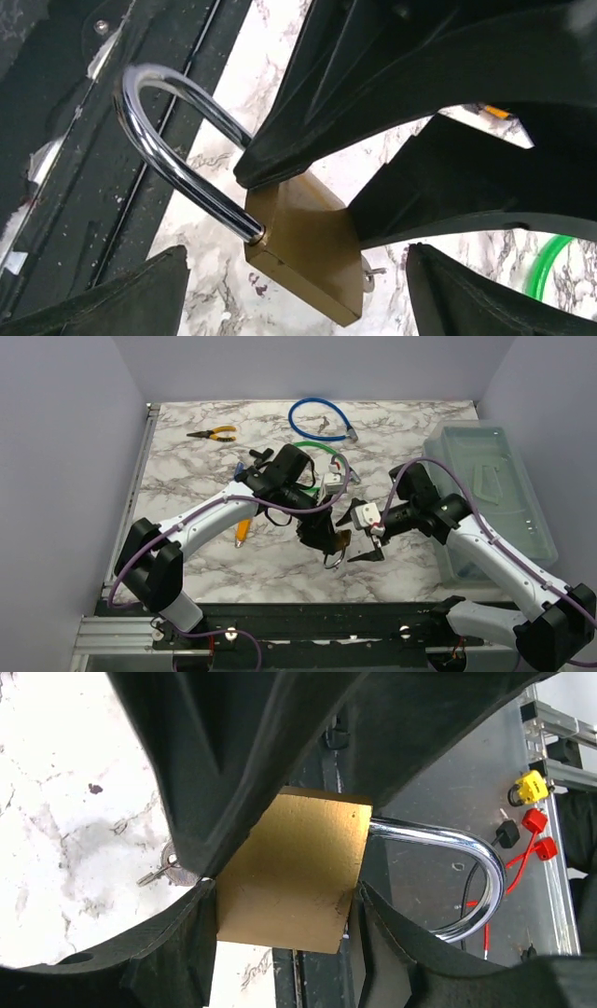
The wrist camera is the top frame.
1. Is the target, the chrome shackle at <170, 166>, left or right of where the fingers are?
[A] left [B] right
[A]
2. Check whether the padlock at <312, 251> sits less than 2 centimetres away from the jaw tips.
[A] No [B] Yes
[B]
